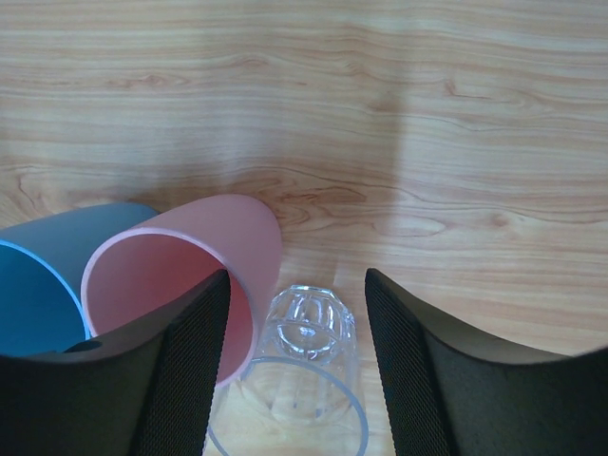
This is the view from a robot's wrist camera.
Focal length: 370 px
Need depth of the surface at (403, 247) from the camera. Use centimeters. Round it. 23 centimeters.
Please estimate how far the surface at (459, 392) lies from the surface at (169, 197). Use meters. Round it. 0.22 meters.
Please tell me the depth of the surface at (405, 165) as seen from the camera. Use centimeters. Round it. 22 centimeters.
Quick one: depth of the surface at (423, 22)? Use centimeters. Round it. 19 centimeters.
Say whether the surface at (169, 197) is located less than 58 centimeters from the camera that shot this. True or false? True.
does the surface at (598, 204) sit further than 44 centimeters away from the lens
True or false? False.
